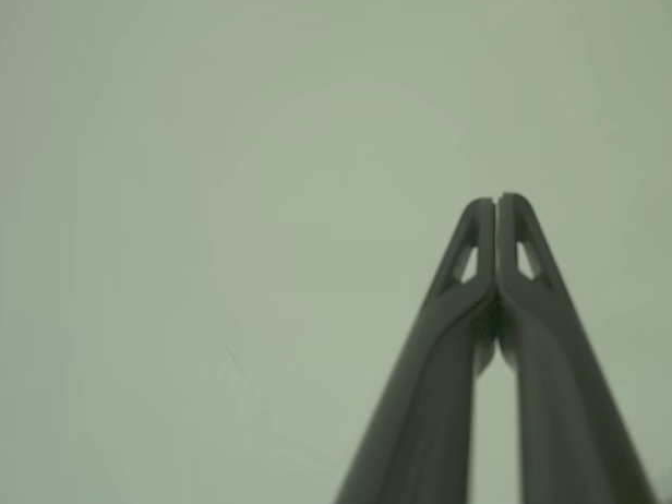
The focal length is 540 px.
what is distance of the spot at pixel [459, 19] to the camera
A: 101.5 cm B: 69.4 cm C: 47.5 cm
C
Is the spot at pixel [96, 166] nearer to the camera than the spot at pixel [386, 9], or the other way round?
A: the spot at pixel [96, 166] B: the spot at pixel [386, 9]
B
How far does the spot at pixel [45, 151] lie from the point of view of this shot?
A: 60.6 cm B: 293.9 cm C: 173.6 cm D: 102.6 cm
A
From this vantage point, how far off is the spot at pixel [213, 241]?
A: 137.8 cm B: 32.9 cm C: 67.3 cm D: 16.1 cm
C
Depth of the spot at pixel [214, 403] from the viewer?
A: 19.7 cm B: 41.2 cm C: 86.5 cm
C
Along the viewing direction, how far away is the spot at pixel [670, 167]?
A: 23.3 cm B: 54.7 cm C: 15.2 cm D: 35.7 cm
B
